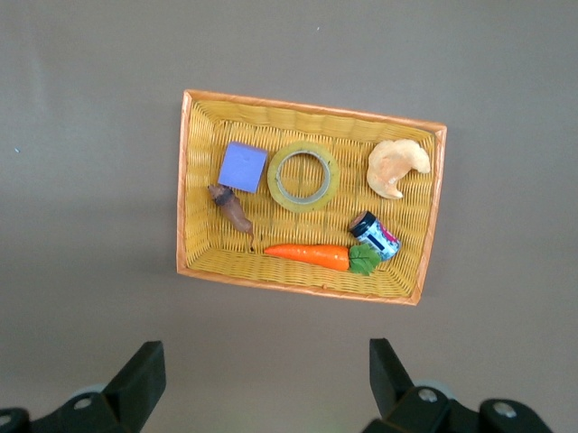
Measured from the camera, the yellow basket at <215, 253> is 59 centimetres away.
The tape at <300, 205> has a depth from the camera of 55 centimetres.
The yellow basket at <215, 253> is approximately 39 centimetres in width.
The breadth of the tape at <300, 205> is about 11 centimetres.
